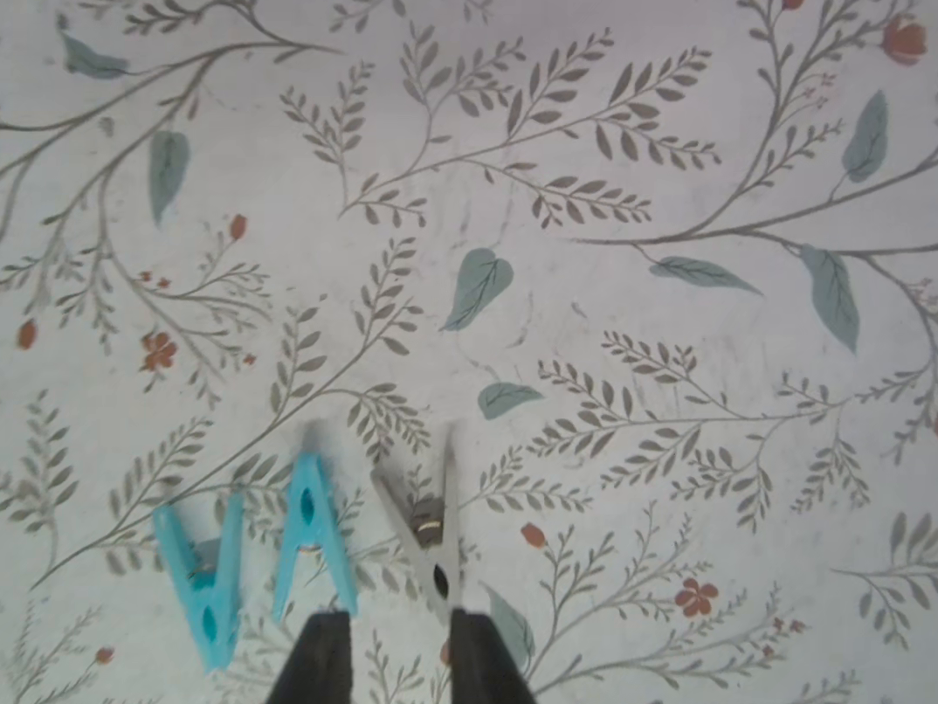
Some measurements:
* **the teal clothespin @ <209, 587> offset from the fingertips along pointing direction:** 0.083 meters
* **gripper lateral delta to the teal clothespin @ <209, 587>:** 0.068 meters left
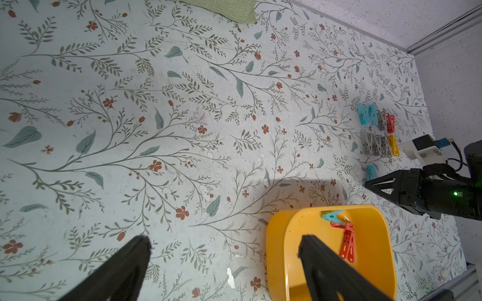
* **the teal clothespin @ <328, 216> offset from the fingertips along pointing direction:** 0.198 meters
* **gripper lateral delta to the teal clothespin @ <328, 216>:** 0.214 meters right
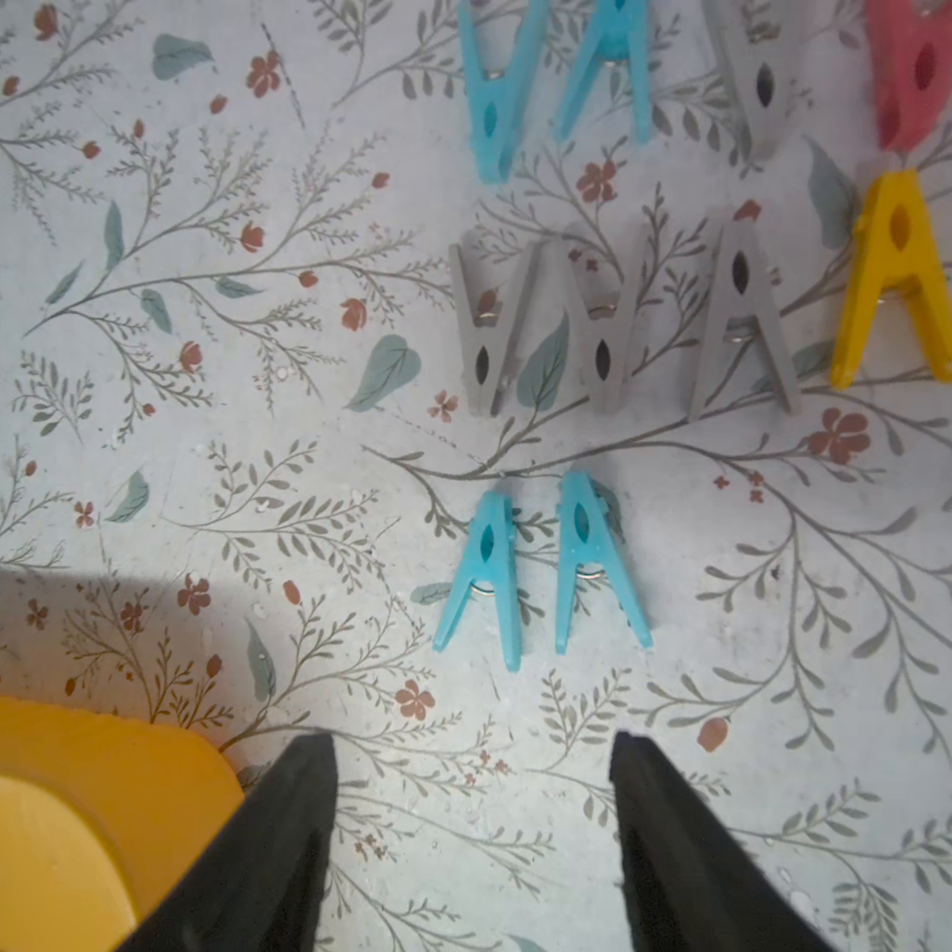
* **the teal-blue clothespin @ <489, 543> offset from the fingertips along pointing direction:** 0.091 meters
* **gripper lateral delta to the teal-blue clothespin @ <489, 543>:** 0.005 meters right
